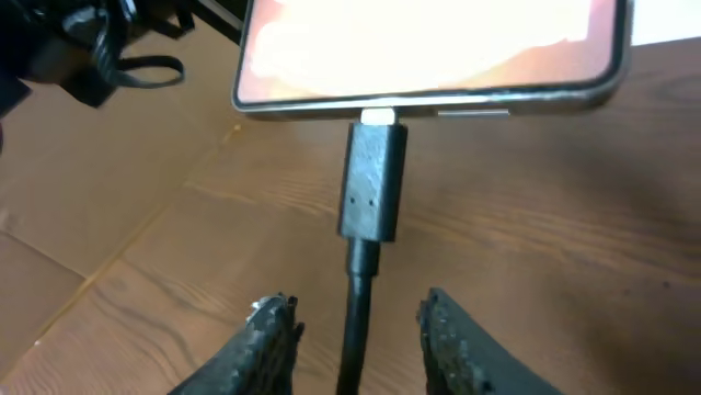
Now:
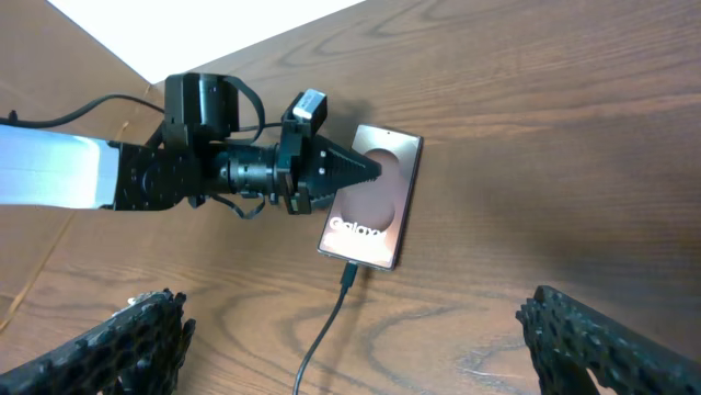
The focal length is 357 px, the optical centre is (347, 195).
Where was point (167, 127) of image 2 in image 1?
moved
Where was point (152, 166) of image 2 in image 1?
moved
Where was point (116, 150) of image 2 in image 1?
moved
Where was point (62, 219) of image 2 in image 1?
[153, 210]
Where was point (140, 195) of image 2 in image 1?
moved
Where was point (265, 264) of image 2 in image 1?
[390, 372]
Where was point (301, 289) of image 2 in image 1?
out of view
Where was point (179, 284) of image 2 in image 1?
hidden
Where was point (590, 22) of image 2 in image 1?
out of view
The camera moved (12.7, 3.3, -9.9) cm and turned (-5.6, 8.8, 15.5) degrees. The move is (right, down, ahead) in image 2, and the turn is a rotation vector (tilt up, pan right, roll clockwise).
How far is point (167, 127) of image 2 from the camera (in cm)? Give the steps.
Match in image 1: it moved, so can't triangulate
Estimated depth ≈ 34.6 cm
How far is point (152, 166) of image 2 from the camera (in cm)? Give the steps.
Match in image 1: it moved, so can't triangulate
Estimated depth ≈ 30.2 cm
